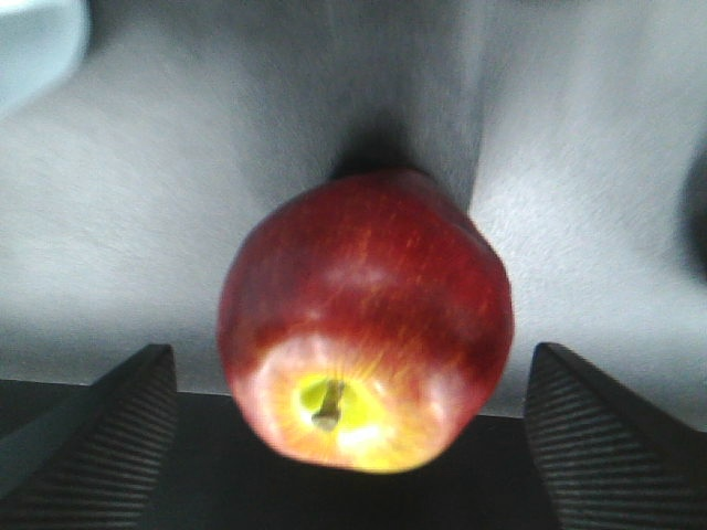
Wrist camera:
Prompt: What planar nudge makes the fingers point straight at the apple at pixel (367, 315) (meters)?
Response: Right: 0.003 m / up: 0.017 m.

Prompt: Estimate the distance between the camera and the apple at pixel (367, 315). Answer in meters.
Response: 0.115 m.

